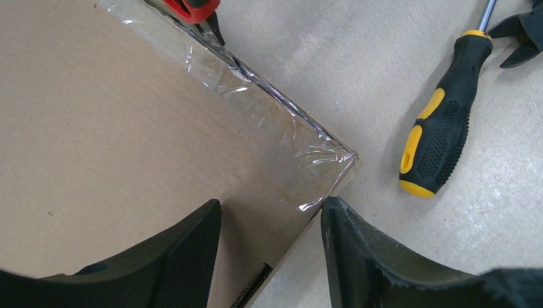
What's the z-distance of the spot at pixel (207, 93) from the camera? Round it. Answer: Around 0.16 m.
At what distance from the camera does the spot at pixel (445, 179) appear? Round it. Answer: Around 0.17 m.
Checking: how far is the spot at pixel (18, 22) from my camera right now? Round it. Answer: Around 0.18 m.
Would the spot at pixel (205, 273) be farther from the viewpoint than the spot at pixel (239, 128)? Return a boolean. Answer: False
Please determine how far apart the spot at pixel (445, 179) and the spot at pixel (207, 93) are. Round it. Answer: Around 0.13 m.
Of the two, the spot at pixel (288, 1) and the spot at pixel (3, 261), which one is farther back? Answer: The spot at pixel (288, 1).
